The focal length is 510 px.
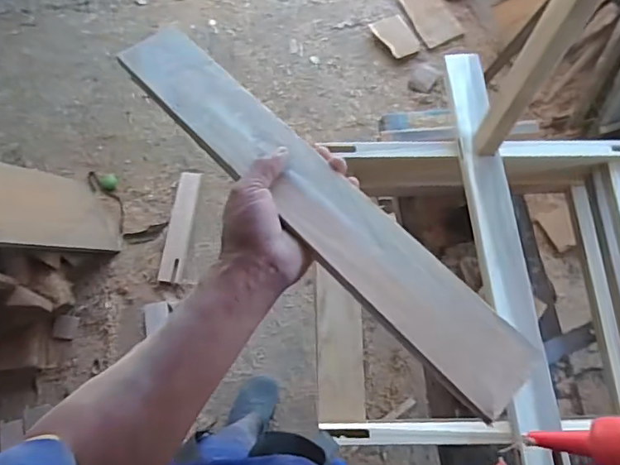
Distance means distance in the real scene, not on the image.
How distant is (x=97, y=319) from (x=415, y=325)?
137.0cm

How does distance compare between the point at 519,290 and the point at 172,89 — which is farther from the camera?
the point at 519,290

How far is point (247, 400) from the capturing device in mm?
1390

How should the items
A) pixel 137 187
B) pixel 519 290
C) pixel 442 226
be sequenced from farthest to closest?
pixel 137 187, pixel 442 226, pixel 519 290

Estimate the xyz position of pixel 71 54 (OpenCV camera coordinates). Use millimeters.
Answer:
(-862, -645, 1834)

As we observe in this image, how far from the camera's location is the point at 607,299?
3.023 feet

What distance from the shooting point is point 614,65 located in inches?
54.65

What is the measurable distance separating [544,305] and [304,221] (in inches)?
29.16

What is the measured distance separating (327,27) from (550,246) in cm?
108.4

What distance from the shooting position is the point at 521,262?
2.551 feet

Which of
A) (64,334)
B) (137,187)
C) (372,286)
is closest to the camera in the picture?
(372,286)

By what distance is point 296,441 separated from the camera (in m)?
0.485

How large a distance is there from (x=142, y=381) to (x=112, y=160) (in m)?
1.495

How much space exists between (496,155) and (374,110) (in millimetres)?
935

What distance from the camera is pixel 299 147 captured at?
17.99 inches

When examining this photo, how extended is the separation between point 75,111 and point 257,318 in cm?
163.7

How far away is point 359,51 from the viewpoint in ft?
5.996

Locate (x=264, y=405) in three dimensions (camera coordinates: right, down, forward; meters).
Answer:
(-0.123, 0.467, 1.369)

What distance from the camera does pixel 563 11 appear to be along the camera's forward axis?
0.571m

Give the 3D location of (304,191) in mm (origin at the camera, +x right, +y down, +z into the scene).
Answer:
(-5, -35, 438)

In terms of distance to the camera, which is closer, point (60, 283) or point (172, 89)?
point (172, 89)

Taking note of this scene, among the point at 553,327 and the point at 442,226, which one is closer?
the point at 553,327

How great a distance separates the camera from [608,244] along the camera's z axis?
91.6 centimetres
